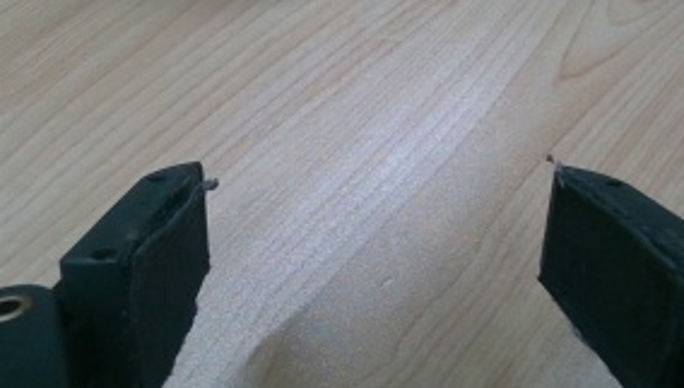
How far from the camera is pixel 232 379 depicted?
0.12m

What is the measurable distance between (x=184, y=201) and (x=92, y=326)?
0.03 metres

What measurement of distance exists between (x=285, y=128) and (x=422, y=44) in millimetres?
54

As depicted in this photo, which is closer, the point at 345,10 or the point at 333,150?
the point at 333,150

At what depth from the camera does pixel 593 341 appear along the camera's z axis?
0.09 meters

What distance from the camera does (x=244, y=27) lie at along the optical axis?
179mm

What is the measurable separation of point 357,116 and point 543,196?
0.06 meters

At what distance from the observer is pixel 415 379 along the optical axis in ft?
0.38

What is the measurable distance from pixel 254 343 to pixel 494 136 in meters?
0.09

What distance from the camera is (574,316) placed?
0.303 ft

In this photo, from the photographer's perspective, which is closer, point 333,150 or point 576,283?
point 576,283

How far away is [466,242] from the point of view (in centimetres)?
13.1

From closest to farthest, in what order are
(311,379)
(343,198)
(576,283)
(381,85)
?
(576,283) < (311,379) < (343,198) < (381,85)

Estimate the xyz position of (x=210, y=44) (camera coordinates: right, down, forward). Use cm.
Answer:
(-4.5, -5.1, 17.6)

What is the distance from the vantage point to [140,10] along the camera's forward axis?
18.8 centimetres

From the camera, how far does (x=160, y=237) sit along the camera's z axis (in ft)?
0.25

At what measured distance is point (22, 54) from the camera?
180 millimetres

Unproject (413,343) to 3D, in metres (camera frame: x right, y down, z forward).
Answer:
(0.016, 0.033, 0.118)

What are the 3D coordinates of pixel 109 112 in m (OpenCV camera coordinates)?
(-0.074, -0.026, 0.162)

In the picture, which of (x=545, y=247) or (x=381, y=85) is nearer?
(x=545, y=247)

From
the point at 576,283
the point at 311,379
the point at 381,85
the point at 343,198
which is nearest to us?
the point at 576,283

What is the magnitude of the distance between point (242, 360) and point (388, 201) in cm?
5.3

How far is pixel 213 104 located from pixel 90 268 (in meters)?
0.10
